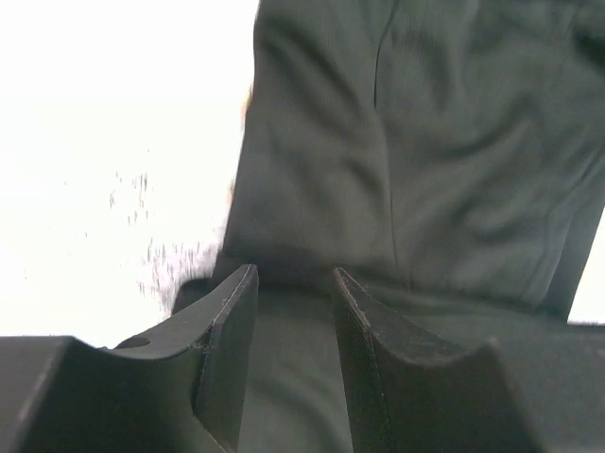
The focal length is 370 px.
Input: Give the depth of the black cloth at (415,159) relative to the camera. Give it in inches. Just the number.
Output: 7.5
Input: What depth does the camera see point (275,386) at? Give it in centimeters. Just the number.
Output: 19.4
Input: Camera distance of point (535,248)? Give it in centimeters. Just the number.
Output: 22.1
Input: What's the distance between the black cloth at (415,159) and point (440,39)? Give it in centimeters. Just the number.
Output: 5.8
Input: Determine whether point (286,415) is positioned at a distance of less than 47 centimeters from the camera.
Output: yes
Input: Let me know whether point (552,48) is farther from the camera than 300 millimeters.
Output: no
